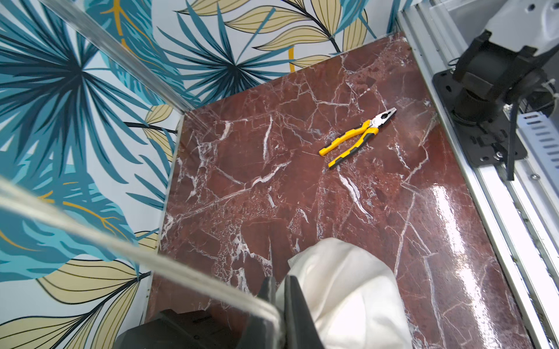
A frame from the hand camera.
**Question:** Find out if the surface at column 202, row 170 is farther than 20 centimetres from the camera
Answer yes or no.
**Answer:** yes

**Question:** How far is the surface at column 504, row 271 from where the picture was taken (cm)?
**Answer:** 28.4 centimetres or so.

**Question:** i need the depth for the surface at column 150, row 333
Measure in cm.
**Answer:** Maybe 29.1 centimetres.

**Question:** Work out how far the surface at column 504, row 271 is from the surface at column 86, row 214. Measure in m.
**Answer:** Approximately 0.783 metres.

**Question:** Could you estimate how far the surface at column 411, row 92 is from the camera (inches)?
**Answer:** About 16.7 inches.

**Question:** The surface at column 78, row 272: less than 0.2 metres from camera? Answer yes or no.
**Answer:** no

